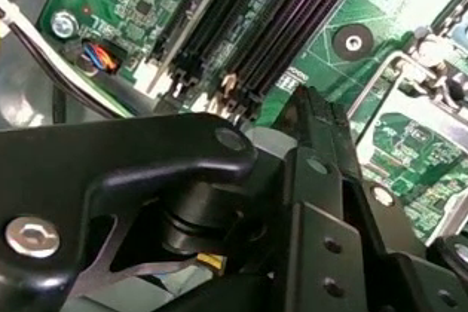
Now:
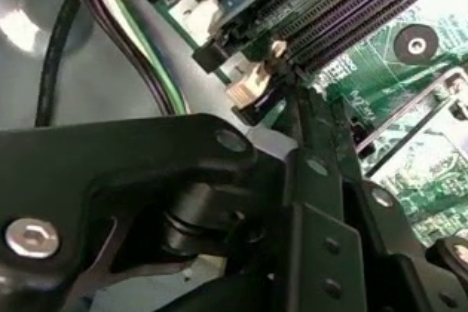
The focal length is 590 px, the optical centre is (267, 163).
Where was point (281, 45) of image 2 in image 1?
[232, 77]
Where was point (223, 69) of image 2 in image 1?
[194, 109]
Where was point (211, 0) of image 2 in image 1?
[152, 61]
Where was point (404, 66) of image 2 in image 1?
[349, 63]
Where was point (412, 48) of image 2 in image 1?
[350, 46]
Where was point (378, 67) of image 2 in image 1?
[326, 71]
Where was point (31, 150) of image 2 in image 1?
on the gripper
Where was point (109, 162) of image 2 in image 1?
on the gripper
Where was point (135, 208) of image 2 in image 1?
on the gripper
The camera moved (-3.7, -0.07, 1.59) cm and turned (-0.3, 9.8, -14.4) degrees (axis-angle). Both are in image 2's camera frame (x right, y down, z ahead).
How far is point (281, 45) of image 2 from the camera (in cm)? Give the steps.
In image 1: (232, 77)
Lens distortion: small
Without the rotation = (232, 77) rotated by (0.3, -9.8, 14.4) degrees = (153, 53)
Shift in x = 153 - 281 = -128 px
Pixels from centre = 153 - 267 = -114 px
Depth = (focal length * move right - pixels from centre * move ahead) / shift = (590 * (-3.7) - (-114) * 1.59) / (-128) = (-2183 - (-181.26)) / (-128) = -2001.74 / (-128) = 15.6 cm
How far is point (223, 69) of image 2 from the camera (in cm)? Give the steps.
In image 1: (194, 109)
Lens distortion: small
Without the rotation = (194, 109) rotated by (0.3, -9.8, 14.4) degrees = (106, 74)
Shift in x = 106 - 223 = -117 px
Pixels from centre = 106 - 267 = -161 px
Depth = (focal length * move right - pixels from centre * move ahead) / shift = (590 * (-3.7) - (-161) * 1.59) / (-117) = (-2183 - (-255.99)) / (-117) = -1927.01 / (-117) = 16.5 cm
